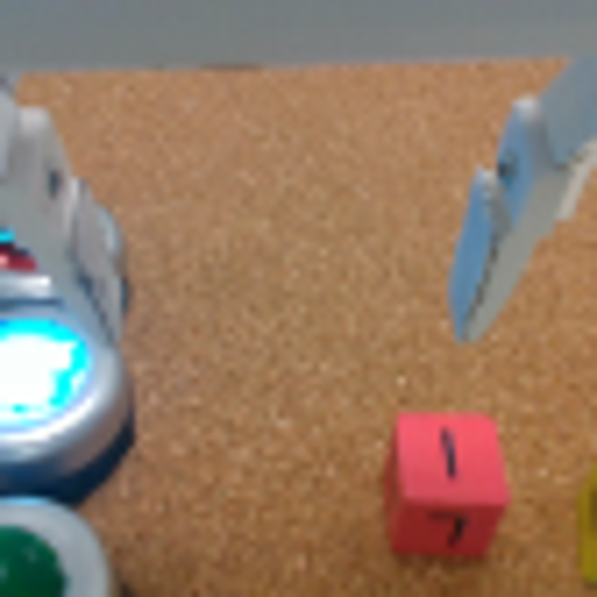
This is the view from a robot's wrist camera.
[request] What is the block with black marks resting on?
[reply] It is resting on a brown, speckled, cork-like surface.
[request] Estimate the real-world distance between the spot at pixel (344, 557) and the pink block at (444, 479). I need it in centimetres.
[reply] The distance is about 4.9 cm.
[request] Straight-line distance, the spot at pixel (479, 74) to the spot at pixel (437, 451)? I need it in centimetres.
[reply] Somewhere around 32.5 cm.
[request] Estimate how far from the lens the pink block at (444, 479) is. I need it in centimetres.
[reply] About 23.4 cm.
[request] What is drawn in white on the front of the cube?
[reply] The marks on it are black, not white.
[request] Please determine whether the spot at pixel (479, 74) is closer to the camera than the spot at pixel (437, 451).
[reply] no
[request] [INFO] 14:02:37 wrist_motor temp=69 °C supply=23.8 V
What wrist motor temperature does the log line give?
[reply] The log line gives a wrist motor temperature of 69 °C.
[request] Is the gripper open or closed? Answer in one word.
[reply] Open
